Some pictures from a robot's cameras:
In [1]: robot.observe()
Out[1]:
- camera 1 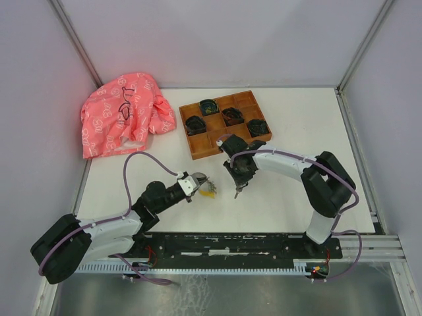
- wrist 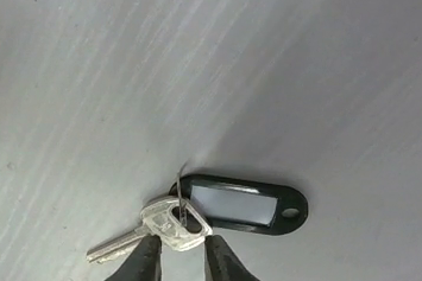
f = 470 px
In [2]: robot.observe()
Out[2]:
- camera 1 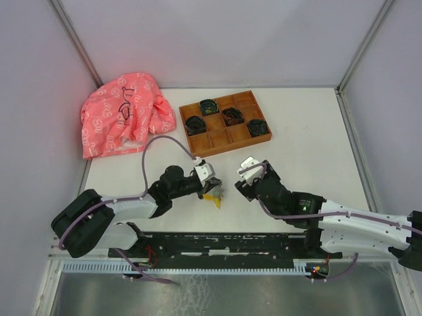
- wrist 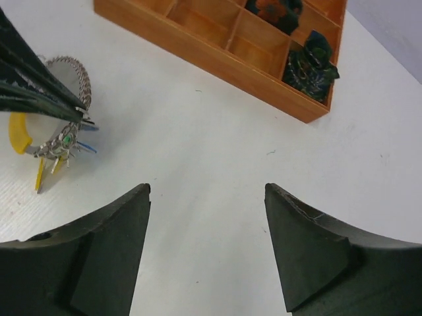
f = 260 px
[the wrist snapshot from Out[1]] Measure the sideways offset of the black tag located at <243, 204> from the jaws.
right by 0.8 inches
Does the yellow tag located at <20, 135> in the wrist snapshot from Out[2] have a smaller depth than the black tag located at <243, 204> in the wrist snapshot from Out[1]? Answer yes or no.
no
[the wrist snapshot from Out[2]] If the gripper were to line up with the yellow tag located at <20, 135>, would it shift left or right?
left
